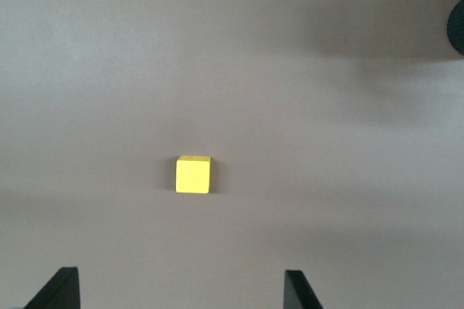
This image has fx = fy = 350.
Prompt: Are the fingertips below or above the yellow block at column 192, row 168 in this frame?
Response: The fingertips appear below the yellow block at column 192, row 168 in the frame.

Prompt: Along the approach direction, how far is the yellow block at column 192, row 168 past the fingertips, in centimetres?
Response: 35.6 cm more.

